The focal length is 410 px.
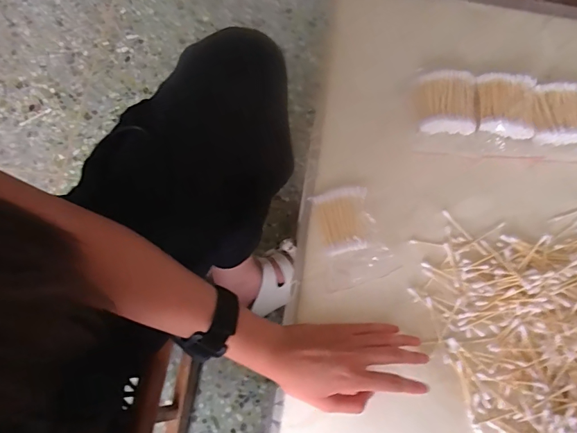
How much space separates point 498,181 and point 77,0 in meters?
1.025

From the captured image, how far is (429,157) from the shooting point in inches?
18.77

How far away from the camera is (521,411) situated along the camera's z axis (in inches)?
16.64

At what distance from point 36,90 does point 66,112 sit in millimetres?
92

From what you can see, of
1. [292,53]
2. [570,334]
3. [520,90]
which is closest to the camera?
[570,334]

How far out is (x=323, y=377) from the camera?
0.393 m

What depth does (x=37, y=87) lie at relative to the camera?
2.989 ft

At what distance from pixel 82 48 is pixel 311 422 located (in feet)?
3.079

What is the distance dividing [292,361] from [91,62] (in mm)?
875

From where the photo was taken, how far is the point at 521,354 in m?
0.429

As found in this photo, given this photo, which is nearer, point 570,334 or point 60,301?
point 570,334

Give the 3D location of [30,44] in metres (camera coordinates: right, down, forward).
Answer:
(-0.603, -0.403, 0.941)

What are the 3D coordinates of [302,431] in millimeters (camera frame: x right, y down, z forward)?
(14, 214, 420)

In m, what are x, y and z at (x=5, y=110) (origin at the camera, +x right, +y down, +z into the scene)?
(-0.627, -0.236, 0.900)

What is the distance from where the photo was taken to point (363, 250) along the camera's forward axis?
437mm

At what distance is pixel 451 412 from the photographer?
0.425 meters

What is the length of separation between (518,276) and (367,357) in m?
0.184

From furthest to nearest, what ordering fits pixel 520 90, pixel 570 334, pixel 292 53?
pixel 292 53
pixel 520 90
pixel 570 334

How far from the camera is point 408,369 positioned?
42.4cm

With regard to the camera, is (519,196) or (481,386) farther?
(519,196)

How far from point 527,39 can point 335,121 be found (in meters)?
0.273

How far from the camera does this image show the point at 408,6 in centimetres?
50.6

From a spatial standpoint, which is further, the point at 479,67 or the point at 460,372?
the point at 479,67
